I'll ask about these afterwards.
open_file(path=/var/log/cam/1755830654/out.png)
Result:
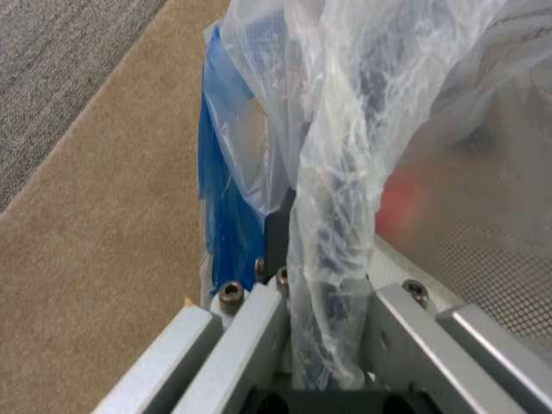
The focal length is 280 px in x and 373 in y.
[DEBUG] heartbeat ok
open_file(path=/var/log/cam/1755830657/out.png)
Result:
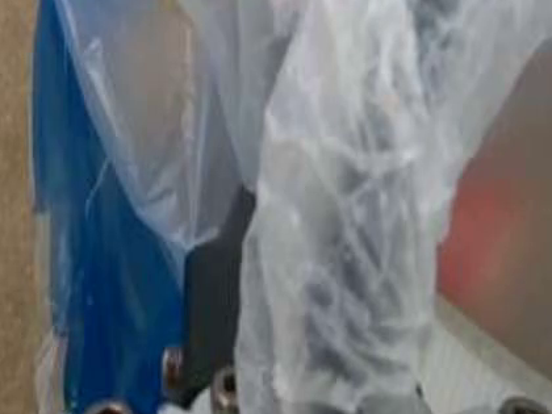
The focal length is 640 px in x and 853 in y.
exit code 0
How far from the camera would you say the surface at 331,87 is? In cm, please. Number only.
9.0
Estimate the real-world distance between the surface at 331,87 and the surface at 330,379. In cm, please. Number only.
3.0
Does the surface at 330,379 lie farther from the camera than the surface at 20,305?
no
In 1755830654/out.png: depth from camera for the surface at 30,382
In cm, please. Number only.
34.9
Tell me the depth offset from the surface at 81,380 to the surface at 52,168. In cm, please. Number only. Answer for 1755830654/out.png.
5.6
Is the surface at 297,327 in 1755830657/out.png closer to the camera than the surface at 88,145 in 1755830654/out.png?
yes
